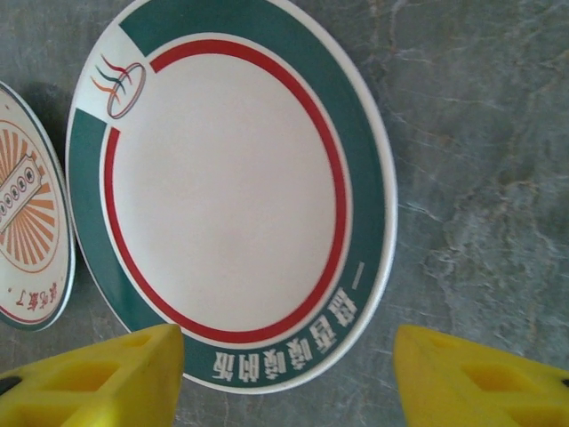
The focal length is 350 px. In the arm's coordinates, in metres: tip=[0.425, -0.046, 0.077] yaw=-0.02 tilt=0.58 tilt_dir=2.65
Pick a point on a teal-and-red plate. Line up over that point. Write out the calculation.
Teal-and-red plate: at (231, 187)
Spot straight below the gripper: (348, 282)
Gap right in the picture ≈ -0.061 m
Gap up in the picture ≈ 0.032 m
Picture right, in the arm's axes = (cos(yaw), sin(yaw)) = (cos(-0.02), sin(-0.02)) = (1.000, -0.020)
Picture up, in the arm's axes = (-sin(yaw), cos(yaw)) = (0.020, 1.000)
Move = gap right × picture right + gap up × picture up = -0.061 × (1.000, -0.020) + 0.032 × (0.020, 1.000) = (-0.060, 0.033) m
Target = tip + move = (0.425, -0.046) + (-0.060, 0.033) = (0.365, -0.013) m
Length of the move = √((-0.060)² + 0.033²) = 0.068 m
Already lined up (within 0.02 m)? 0.068 ≥ 0.02, so no
